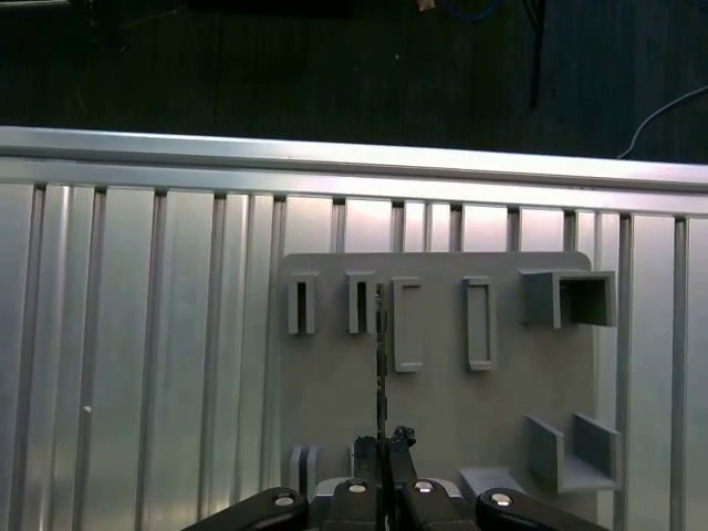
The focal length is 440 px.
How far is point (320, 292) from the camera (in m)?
0.284
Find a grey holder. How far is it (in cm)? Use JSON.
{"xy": [589, 467], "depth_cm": 26.5}
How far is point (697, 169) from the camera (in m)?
0.303
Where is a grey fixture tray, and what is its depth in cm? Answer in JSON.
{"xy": [492, 387], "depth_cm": 28.6}
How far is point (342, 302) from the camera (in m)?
0.285
